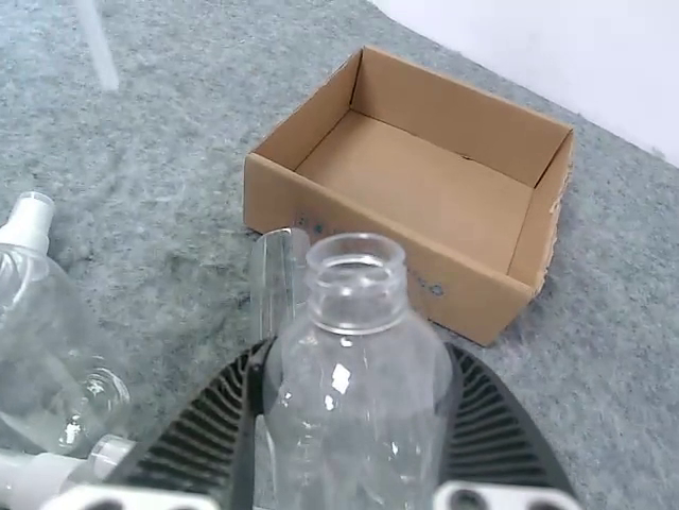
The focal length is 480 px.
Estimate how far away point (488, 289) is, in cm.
21.3
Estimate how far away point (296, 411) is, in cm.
10.5
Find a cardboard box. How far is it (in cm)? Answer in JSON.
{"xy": [401, 153], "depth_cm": 32.6}
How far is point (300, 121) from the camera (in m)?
0.276
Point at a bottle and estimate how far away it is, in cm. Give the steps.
Position in the image: (359, 374)
Edge pixels: (264, 371), (452, 371)
Span in pixels = 452 - 264 = 188 px
Actual span ≈ 4.3 cm
Distance = focal length · actual span / span in pixels = 480 · 4.3 / 188 = 11.0 cm
